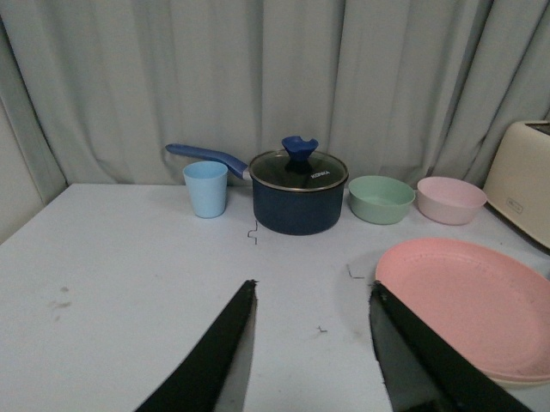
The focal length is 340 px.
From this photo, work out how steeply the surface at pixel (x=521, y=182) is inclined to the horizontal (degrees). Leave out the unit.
89

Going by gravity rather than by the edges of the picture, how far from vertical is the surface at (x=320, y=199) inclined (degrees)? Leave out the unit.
8

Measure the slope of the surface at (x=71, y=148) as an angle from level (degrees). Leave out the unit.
77

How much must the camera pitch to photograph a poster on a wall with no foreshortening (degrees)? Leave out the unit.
29

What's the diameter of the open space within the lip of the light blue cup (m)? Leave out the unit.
0.068

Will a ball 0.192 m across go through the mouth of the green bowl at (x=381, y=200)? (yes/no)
no

